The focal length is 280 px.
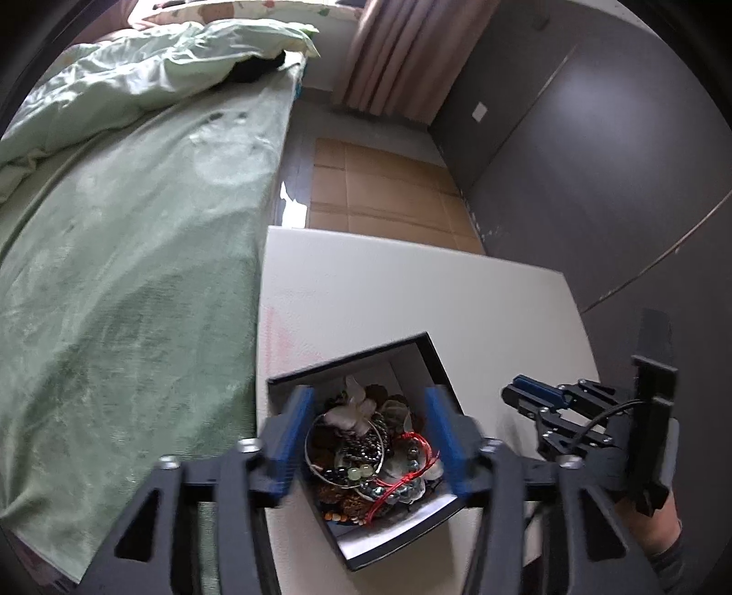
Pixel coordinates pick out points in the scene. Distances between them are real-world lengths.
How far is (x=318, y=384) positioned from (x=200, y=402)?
0.284ft

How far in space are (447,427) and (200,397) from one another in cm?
16.3

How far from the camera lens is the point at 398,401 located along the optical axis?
0.191m

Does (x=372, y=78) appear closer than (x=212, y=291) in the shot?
No

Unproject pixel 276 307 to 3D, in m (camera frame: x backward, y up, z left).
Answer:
(-0.212, 0.008, 0.072)

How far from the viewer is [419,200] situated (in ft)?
3.468

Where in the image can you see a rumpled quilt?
(138, 78)

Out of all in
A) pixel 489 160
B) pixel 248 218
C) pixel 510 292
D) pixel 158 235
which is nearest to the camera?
pixel 158 235

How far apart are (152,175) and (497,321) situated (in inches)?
17.09

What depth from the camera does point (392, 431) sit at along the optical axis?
0.175m

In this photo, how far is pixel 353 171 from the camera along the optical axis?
1019 millimetres

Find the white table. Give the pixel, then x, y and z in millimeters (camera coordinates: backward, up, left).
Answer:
[388,292], at (-253, 23, -18)

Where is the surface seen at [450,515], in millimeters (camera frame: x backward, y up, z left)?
(-129, -114, -47)

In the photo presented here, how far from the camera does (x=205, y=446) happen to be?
15.1 centimetres

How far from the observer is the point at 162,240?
0.651 feet

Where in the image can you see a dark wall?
(595, 159)

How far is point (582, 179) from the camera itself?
57.8 cm

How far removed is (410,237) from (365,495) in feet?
2.945

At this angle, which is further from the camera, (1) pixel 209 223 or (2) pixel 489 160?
(2) pixel 489 160

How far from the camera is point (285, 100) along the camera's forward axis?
41.6cm

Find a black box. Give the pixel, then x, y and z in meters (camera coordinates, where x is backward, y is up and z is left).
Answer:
(414, 354), at (-0.182, -0.024, -0.030)

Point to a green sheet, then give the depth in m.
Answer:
[138,274], 0.178 m
